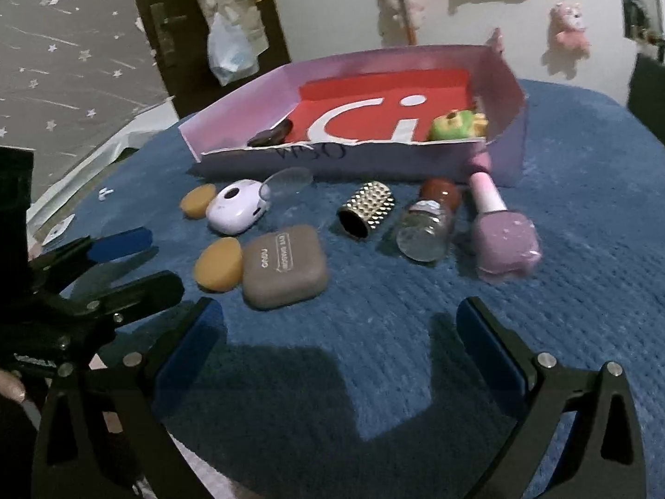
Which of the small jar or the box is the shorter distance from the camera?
The small jar
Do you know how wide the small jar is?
27 millimetres
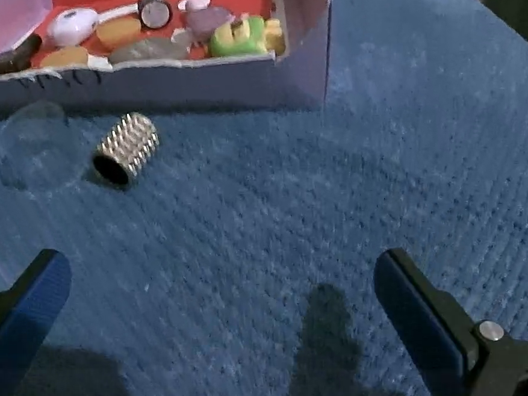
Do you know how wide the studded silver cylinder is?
23 millimetres
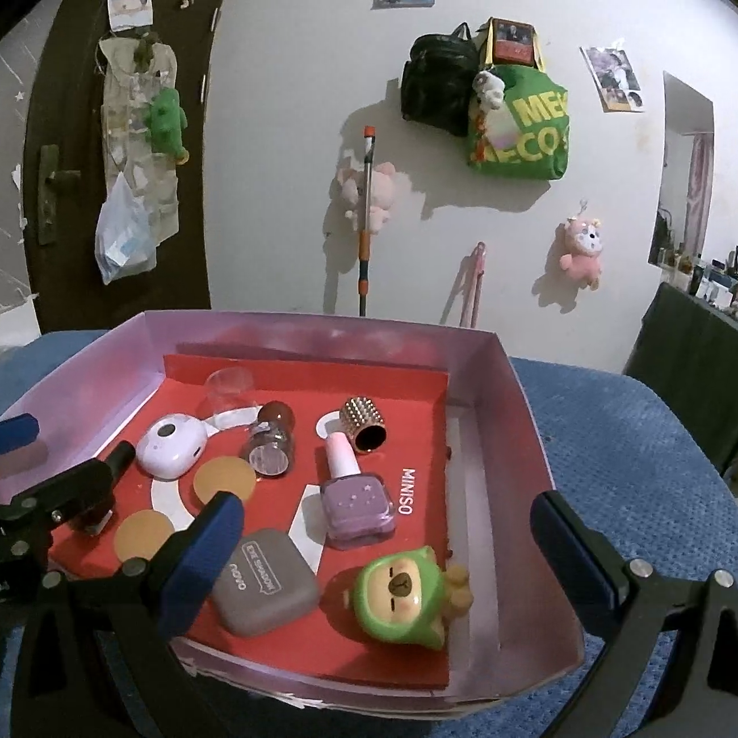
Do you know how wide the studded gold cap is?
25 millimetres
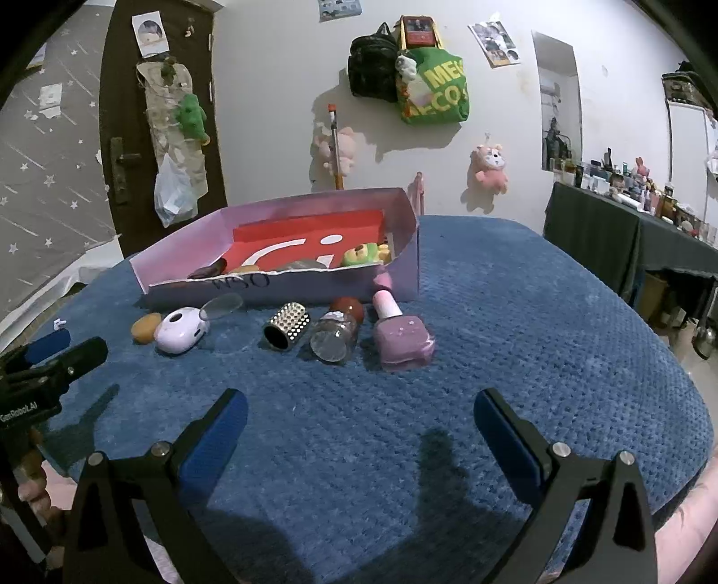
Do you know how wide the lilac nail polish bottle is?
32 millimetres
